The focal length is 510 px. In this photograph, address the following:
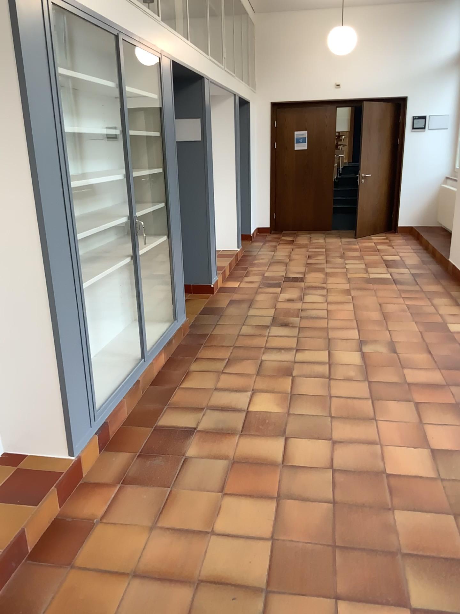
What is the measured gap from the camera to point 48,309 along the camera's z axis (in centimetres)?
223

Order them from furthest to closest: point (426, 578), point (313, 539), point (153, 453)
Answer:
1. point (153, 453)
2. point (313, 539)
3. point (426, 578)

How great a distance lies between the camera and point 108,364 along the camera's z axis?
3242 mm

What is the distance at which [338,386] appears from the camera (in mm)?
3332

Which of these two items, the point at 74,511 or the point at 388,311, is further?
the point at 388,311

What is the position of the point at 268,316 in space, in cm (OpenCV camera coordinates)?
(36, 15, 471)

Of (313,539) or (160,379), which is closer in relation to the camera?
(313,539)

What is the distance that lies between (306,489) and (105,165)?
7.74 feet

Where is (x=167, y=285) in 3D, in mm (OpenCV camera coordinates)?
(-491, -119, 4070)

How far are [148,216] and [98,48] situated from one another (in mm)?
1090

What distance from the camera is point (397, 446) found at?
8.71 ft

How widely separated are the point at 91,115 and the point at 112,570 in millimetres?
2681

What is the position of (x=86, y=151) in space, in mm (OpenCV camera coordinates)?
(-939, -980, 3344)

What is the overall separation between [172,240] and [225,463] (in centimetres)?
195

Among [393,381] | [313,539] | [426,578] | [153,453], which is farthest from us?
[393,381]

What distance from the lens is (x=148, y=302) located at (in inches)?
156

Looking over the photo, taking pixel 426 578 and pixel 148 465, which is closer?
pixel 426 578

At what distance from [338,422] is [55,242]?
5.93ft

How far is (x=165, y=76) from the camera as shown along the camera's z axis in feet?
11.8

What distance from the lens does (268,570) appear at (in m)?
1.90

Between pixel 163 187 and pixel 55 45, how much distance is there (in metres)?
1.12

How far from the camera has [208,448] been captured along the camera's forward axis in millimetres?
2676

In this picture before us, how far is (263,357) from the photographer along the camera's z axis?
3.82 meters
